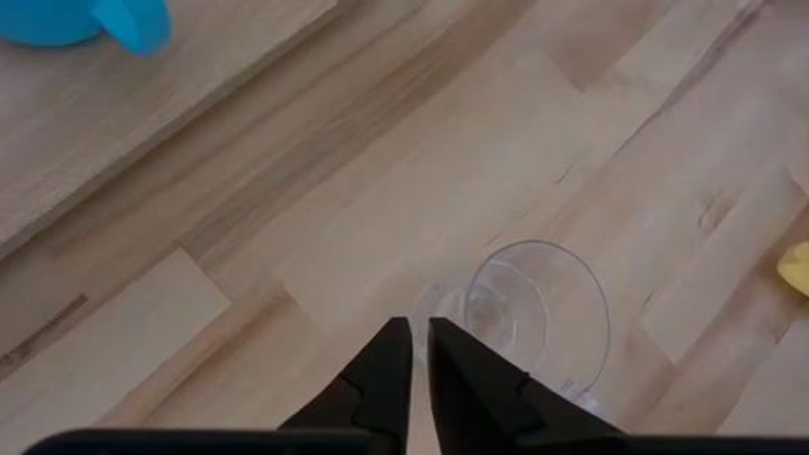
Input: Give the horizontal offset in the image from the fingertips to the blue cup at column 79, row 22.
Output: left by 5.6 inches
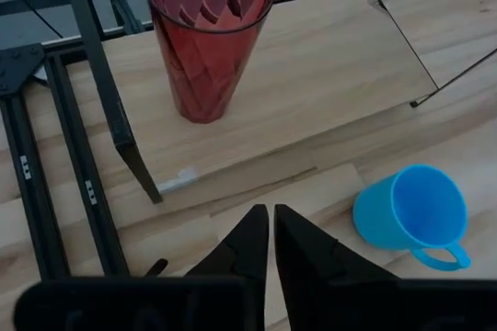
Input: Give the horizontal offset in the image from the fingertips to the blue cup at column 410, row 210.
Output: right by 7.7 inches
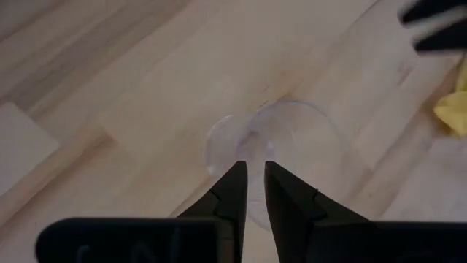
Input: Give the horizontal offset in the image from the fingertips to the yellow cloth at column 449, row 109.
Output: right by 9.5 inches
